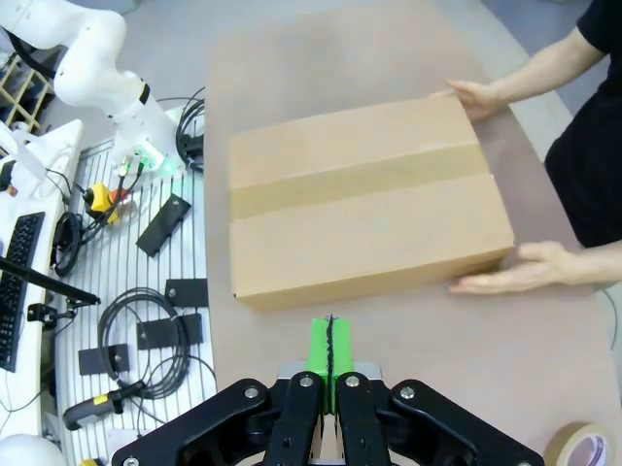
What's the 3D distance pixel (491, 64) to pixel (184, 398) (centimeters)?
222.4 centimeters.
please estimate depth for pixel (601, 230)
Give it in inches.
20.2 inches.
